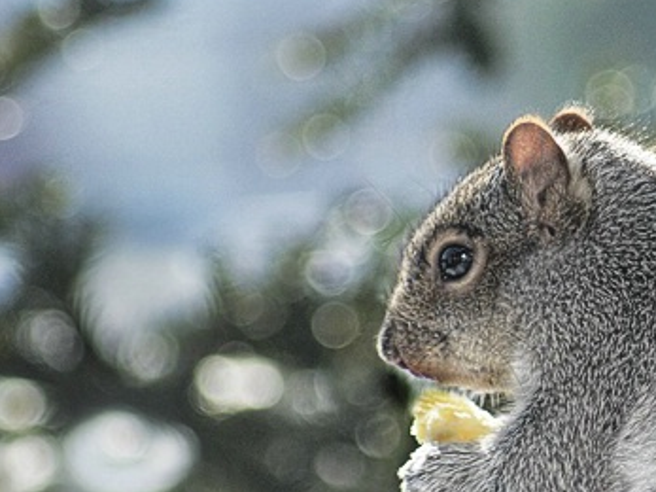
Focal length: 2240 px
### depth from camera for the yellow food piece located at (448, 419)
~62.4 centimeters.

### Compute the depth of pixel (452, 315) in camera coordinates.
~60.2 centimeters.

### Can you measure the yellow food piece located at (448, 419) to pixel (520, 158)?
~8.2 centimeters.

### Depth of pixel (520, 158) from the viewer?
~58.7 centimeters.

### From the camera, how far is pixel (87, 10)?
~80.4 centimeters.

